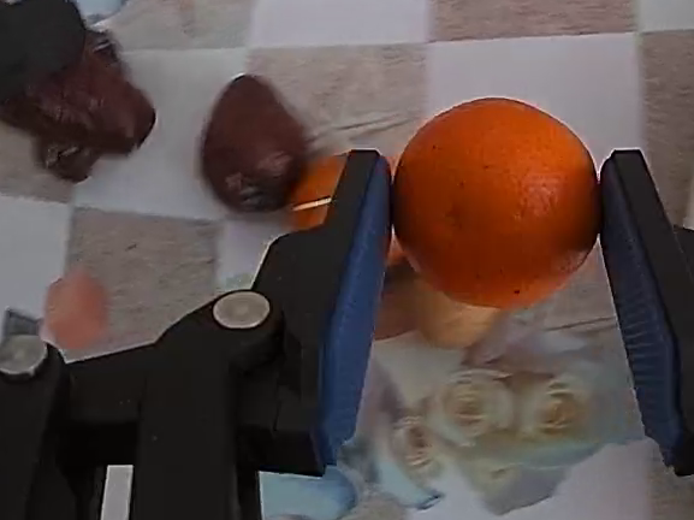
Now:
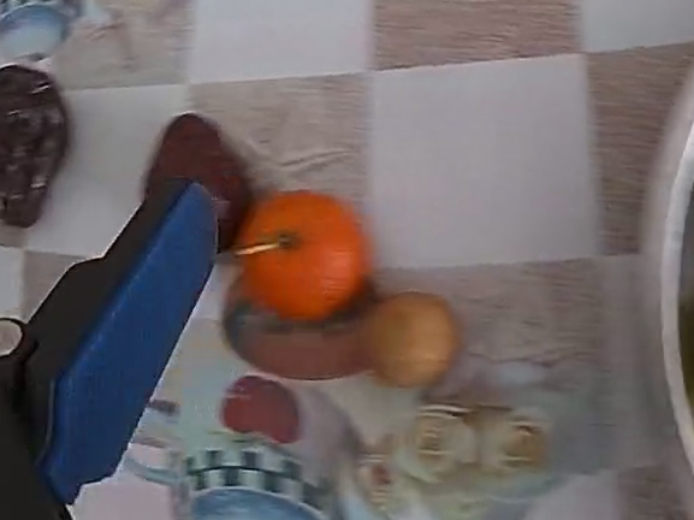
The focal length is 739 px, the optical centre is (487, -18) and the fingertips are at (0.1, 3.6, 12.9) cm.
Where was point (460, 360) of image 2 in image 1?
[505, 325]
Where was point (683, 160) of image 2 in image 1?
out of view
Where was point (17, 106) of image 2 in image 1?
[74, 65]
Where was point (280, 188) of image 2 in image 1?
[336, 150]
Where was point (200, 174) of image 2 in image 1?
[257, 134]
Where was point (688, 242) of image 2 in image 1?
out of view
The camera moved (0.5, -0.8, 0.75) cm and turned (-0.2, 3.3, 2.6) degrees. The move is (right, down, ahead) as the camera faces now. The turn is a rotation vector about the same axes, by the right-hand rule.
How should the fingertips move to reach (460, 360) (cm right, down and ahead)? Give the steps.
Match in image 1: (505, 325)
Lens distortion: too large to triangulate
Depth by eye ~ 17.8 cm
Right of the camera ~ -0.7 cm
Down from the camera ~ 10.0 cm
From the fingertips = (right, down, depth) - fingertips = (-0.7, 10.0, 17.8) - (0.1, 3.6, 12.9) = (-0.8, 6.4, 4.9) cm
Between the fingers? no
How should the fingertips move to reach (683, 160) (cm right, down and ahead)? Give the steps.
Match in image 1: out of view, so can't triangulate
Depth by eye ~ 16.4 cm
Right of the camera ~ 4.6 cm
Down from the camera ~ 4.1 cm
From the fingertips = (right, down, depth) - fingertips = (4.6, 4.1, 16.4) - (0.1, 3.6, 12.9) = (4.5, 0.5, 3.5) cm
Between the fingers? no
